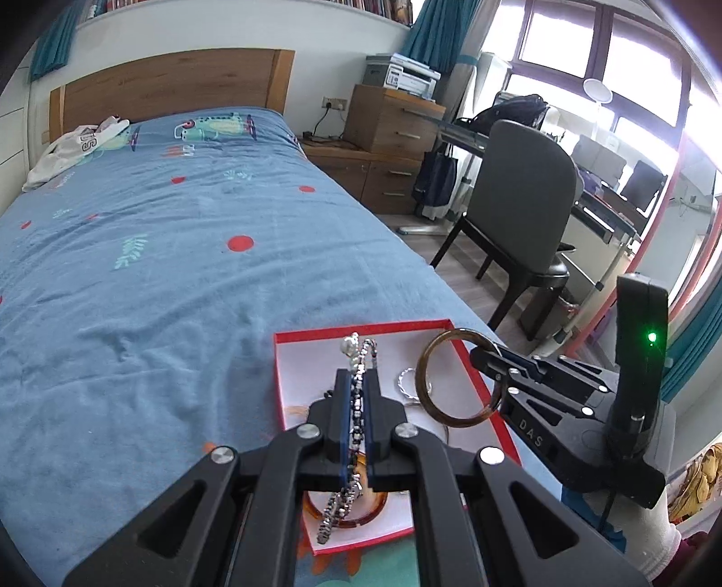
Quick one: depth of the spot at pixel (185, 349)? Round it.
0.26 meters.

Find the distance between the spot at pixel (360, 76) and the camera. Round it.
1.39 meters.

How far is it from the spot at pixel (360, 76) over to the spot at pixel (241, 215)? Round it.
1.64 meters.

Tell me which of the spot at pixel (241, 215) and the spot at pixel (246, 367) sits nearer to the lens.
The spot at pixel (246, 367).

Which is at a greater distance from the camera, the spot at pixel (433, 234) or the spot at pixel (303, 370)?
The spot at pixel (433, 234).

